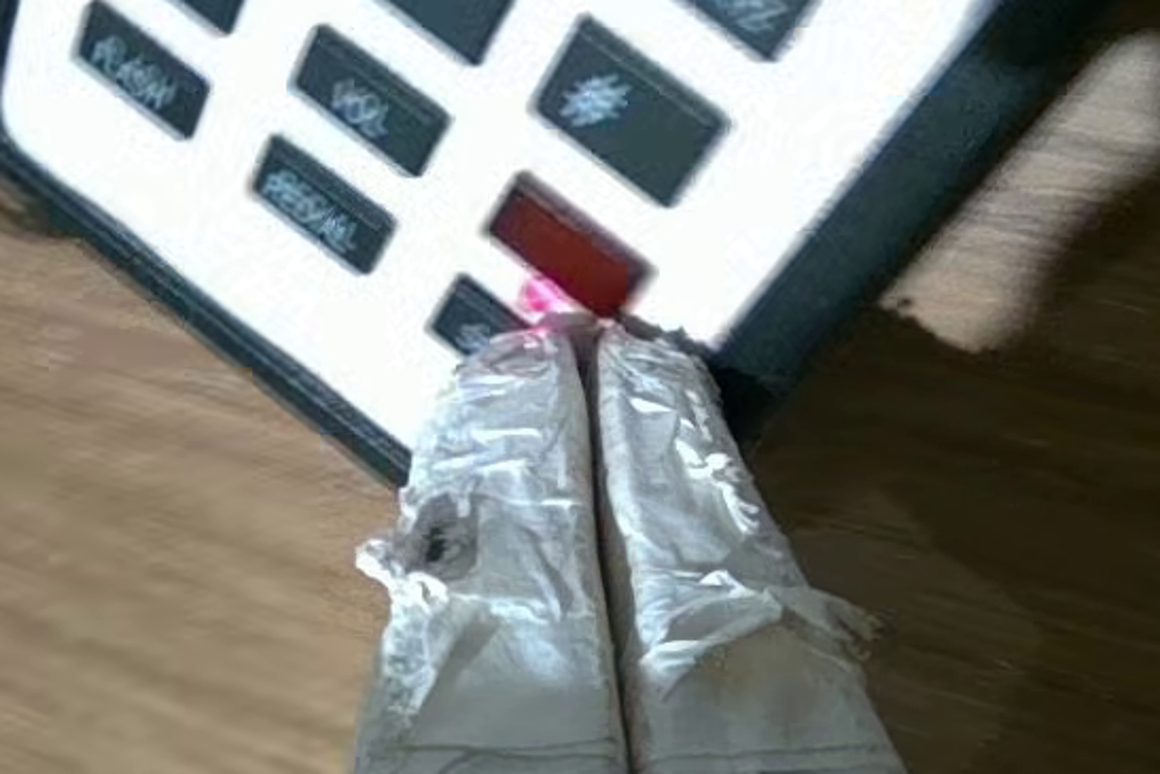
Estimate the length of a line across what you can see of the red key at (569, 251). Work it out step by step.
True size: about 1.4 cm
Endpoints: (504, 202), (629, 296)
Size in pixels = sqrt((629 - 504)^2 + (296 - 202)^2) = 156 px
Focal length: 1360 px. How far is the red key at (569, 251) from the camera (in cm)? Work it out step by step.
Distance from the camera = focal length * true size / size in pixels = 1360 * 1.4 / 156 = 12.2 cm
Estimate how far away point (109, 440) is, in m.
0.20
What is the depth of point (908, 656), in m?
0.16
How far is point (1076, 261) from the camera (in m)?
0.13
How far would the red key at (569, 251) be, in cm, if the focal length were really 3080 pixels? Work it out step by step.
Distance from the camera = focal length * true size / size in pixels = 3080 * 1.4 / 156 = 27.6 cm
